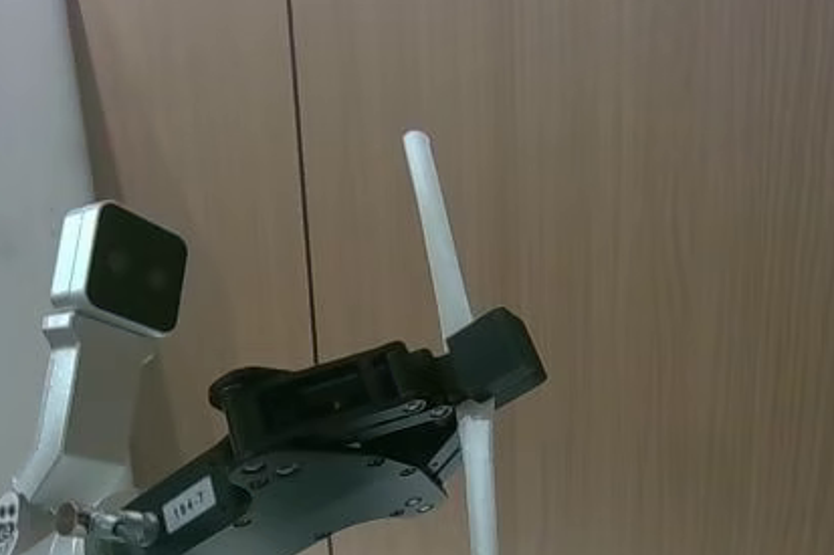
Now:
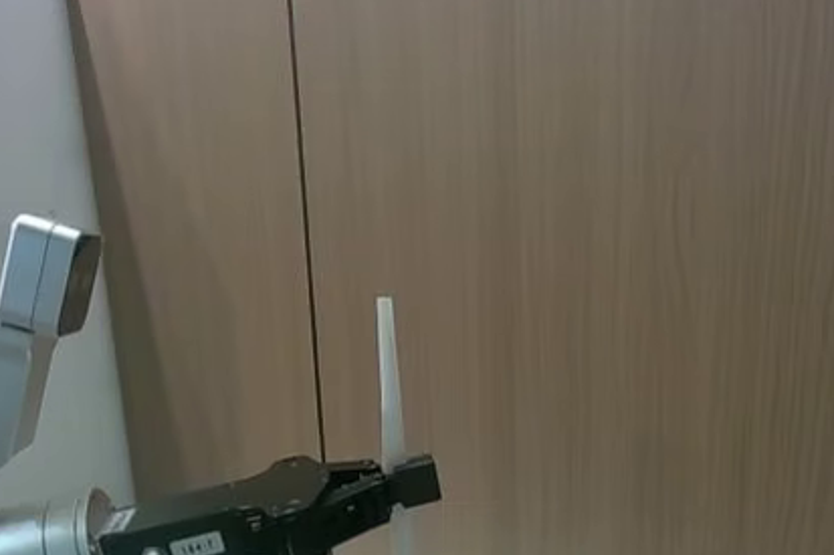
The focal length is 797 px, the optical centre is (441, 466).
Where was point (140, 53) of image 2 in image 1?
[140, 55]
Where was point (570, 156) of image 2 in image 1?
[570, 159]
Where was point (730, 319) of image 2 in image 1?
[729, 322]
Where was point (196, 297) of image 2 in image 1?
[197, 299]
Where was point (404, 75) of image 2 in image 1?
[404, 78]
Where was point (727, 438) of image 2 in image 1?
[727, 440]
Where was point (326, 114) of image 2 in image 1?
[326, 116]
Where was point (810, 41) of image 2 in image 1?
[809, 44]
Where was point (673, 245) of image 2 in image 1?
[673, 247]
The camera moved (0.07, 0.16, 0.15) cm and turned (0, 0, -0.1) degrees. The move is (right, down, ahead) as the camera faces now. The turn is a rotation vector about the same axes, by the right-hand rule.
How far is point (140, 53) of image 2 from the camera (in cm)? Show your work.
Same point in image 1: (140, 55)
Lens distortion: small
Corrected for the turn = (140, 55) rotated by (0, 0, 0.1) degrees = (141, 54)
Parallax in x = 141 - 140 = 1 px, too small to triangulate
Depth by eye ≈ 75.5 cm
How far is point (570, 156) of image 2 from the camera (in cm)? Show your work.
Same point in image 1: (570, 159)
Lens distortion: small
Corrected for the turn = (570, 159) rotated by (0, 0, 0.1) degrees = (571, 159)
Parallax in y = 159 - 156 = 3 px, too small to triangulate
Depth by eye ≈ 49.7 cm
